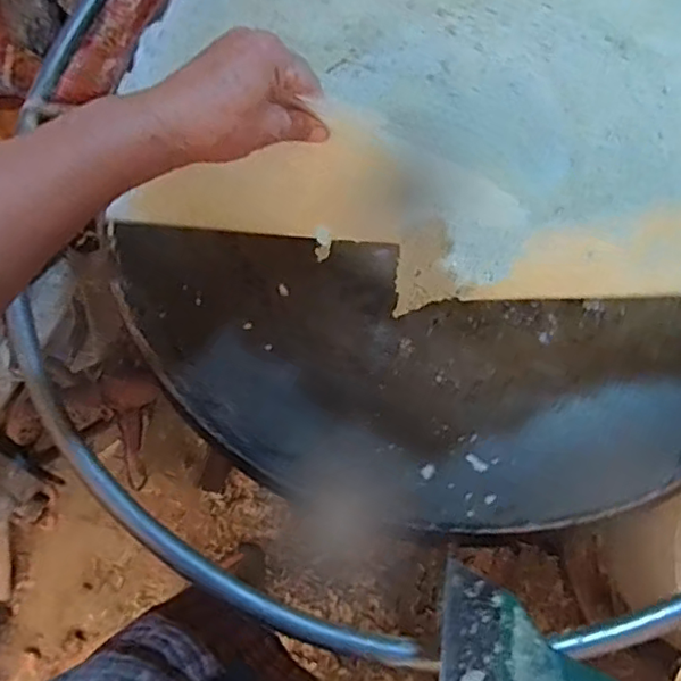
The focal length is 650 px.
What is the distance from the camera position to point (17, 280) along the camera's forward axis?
33.7 cm

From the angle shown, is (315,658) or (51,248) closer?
(51,248)

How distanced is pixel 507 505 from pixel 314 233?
260mm

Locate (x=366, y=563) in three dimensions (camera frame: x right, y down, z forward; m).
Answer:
(0.053, 0.429, 1.285)

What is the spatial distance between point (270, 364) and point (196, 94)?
224 mm

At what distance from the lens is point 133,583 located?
132.6 centimetres

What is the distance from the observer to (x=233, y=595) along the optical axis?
1.646ft

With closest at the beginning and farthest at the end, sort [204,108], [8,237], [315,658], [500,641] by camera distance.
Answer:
[8,237] < [204,108] < [500,641] < [315,658]

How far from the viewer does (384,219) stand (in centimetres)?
53.6

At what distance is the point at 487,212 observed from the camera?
529 mm

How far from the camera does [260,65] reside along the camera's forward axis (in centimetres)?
36.1

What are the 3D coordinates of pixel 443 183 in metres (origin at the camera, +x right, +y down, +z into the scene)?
(0.088, -0.134, 0.541)

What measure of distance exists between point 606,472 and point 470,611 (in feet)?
0.48

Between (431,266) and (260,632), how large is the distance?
57.9 centimetres

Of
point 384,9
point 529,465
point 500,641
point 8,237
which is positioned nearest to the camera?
point 8,237

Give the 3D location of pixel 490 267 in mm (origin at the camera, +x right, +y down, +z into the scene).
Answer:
(120, -58, 510)

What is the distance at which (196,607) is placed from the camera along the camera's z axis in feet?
2.79

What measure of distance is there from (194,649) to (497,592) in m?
0.37

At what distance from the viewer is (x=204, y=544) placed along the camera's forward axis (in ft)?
4.31

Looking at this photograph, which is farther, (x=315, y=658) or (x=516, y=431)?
(x=315, y=658)

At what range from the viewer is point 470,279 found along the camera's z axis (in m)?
0.51

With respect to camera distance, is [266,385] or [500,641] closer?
[500,641]

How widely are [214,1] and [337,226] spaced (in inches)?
10.53
